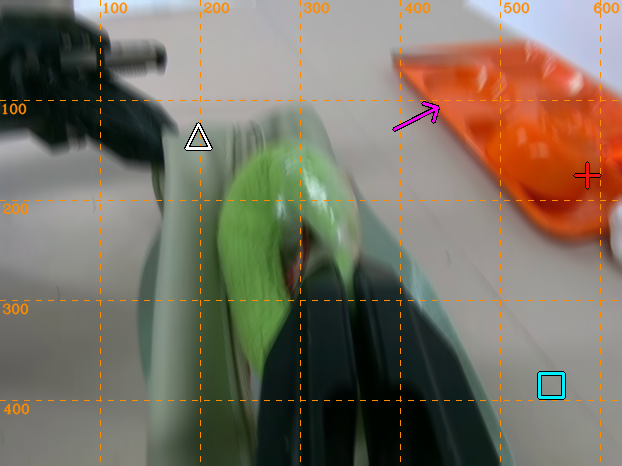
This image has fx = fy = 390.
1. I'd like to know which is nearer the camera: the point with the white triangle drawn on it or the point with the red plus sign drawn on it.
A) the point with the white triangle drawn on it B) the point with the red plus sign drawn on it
A) the point with the white triangle drawn on it
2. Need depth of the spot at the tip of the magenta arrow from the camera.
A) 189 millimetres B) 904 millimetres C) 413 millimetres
C) 413 millimetres
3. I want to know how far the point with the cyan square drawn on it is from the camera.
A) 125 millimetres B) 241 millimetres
B) 241 millimetres
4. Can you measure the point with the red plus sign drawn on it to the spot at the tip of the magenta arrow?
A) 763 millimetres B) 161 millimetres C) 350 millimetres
B) 161 millimetres
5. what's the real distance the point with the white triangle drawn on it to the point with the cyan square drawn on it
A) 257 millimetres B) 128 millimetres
A) 257 millimetres
